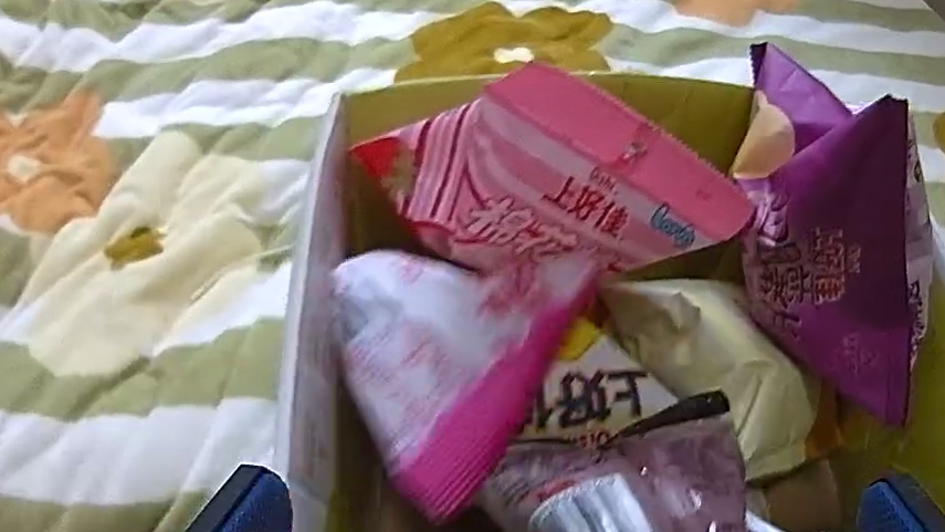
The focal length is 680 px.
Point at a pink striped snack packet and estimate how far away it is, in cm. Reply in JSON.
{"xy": [543, 166], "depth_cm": 22.9}
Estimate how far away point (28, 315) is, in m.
0.485
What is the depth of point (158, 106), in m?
0.661
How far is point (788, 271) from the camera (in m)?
0.281
